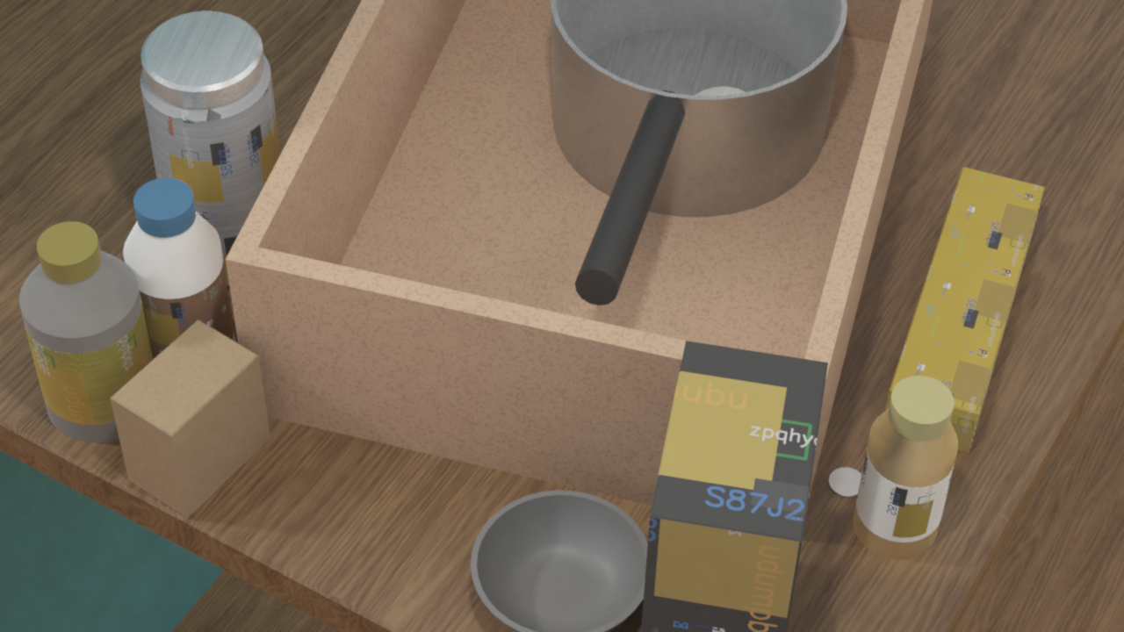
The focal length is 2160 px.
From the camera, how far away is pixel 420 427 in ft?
3.698

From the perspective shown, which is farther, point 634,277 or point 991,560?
point 634,277

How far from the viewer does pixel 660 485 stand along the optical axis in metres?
0.928

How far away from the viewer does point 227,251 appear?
1191 millimetres

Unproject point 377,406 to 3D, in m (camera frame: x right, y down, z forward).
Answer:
(-0.096, 0.047, 1.124)

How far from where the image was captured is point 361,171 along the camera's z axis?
1228 millimetres

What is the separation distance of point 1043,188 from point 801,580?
293 millimetres

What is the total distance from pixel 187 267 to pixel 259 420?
0.088 m

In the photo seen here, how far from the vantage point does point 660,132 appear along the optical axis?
45.55 inches

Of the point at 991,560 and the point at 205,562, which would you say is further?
the point at 205,562

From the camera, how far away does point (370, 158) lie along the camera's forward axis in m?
1.240

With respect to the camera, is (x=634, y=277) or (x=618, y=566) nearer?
(x=618, y=566)

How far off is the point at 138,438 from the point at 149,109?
0.175 m

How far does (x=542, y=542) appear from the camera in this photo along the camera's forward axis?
3.595 feet

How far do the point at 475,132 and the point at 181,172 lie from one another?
0.215 metres

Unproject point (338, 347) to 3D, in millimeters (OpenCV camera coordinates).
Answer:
(-113, 16, 1096)

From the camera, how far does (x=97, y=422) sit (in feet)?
3.712
